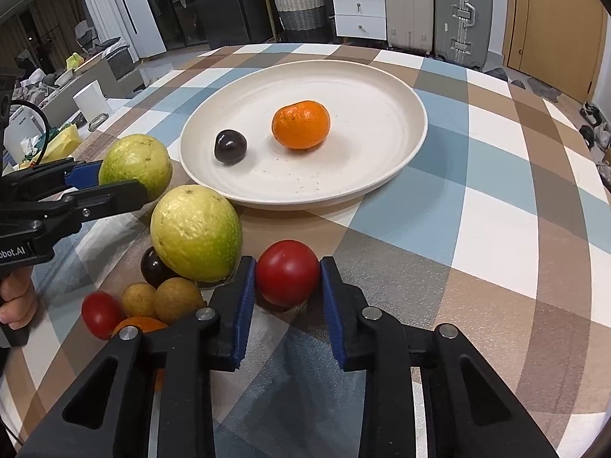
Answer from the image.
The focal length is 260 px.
**Question:** Moving the small red tomato at x=101, y=313 only sideways to close the gap with the dark plum, does it go left or right?
**Answer:** right

**Question:** If the photo is revealed on screen with a downward wipe, which of the orange mandarin at x=301, y=124 or the small red tomato at x=101, y=313 shows up first?
**Answer:** the orange mandarin

**Question:** On a mirror-reversed display of this view, which side of the small red tomato at x=101, y=313 would the dark plum show up on, left or right?
**Answer:** left

**Question:** Once the picture is rotated 180 degrees, which would have the larger top-origin y pixel value, the dark plum or the small red tomato at x=101, y=313?
**Answer:** the dark plum

